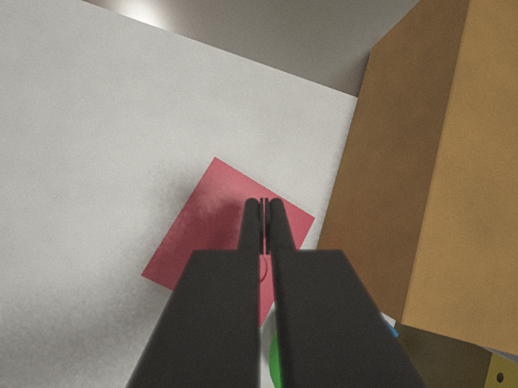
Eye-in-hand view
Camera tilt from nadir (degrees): 14
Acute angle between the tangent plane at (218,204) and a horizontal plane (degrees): 0
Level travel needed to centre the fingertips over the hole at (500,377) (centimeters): 21
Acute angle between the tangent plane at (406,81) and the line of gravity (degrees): 0
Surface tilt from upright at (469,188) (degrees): 90
